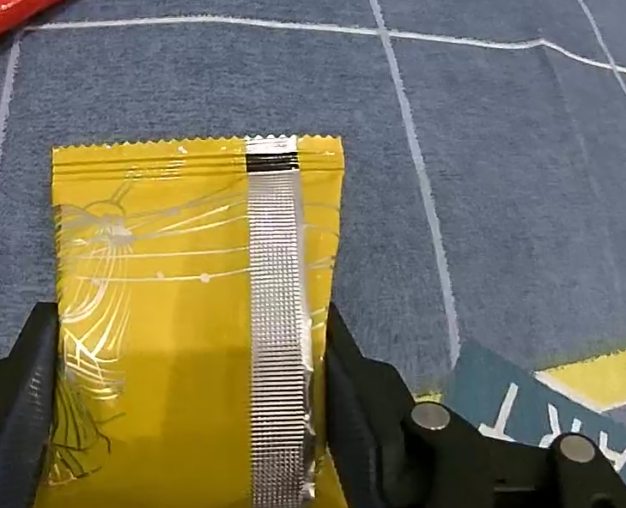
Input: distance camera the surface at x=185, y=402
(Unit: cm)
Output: Roughly 10.0 cm.
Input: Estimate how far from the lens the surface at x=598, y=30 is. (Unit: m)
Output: Looks like 0.212 m.
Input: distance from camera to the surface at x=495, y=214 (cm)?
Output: 16.0 cm or so.
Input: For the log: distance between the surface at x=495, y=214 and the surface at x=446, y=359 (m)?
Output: ~0.049 m
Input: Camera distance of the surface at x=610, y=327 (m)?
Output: 0.159 m.
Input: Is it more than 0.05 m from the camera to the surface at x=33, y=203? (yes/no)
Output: Yes
